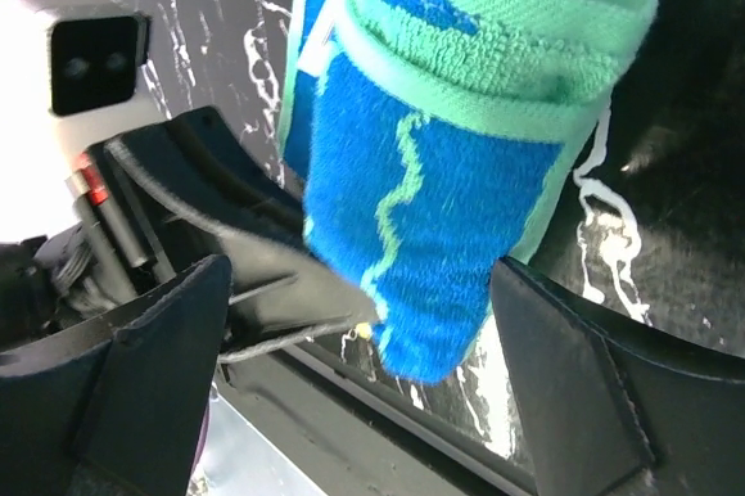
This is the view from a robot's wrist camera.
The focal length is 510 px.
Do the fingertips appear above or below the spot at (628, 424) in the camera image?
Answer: above
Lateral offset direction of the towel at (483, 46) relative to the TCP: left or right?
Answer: right
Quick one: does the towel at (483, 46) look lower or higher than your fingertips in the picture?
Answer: higher
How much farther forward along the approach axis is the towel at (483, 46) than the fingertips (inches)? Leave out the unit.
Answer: 0.4
